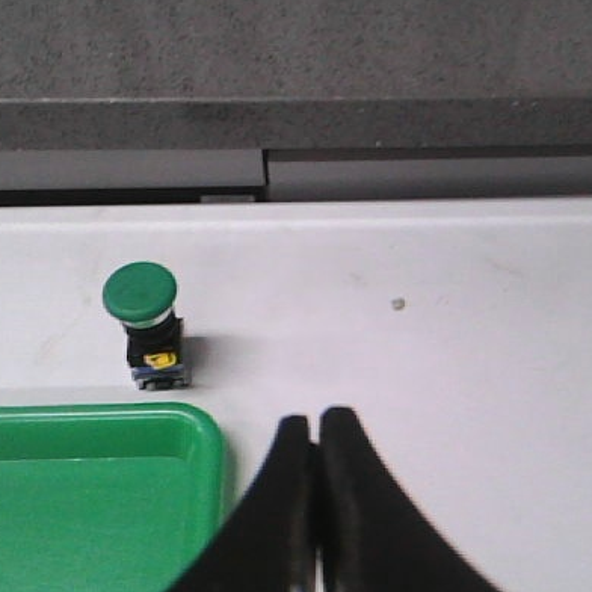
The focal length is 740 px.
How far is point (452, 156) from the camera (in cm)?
51.1
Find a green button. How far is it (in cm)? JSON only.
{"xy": [139, 289], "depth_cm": 38.3}
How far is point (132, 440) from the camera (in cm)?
39.9
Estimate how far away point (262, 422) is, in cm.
41.9
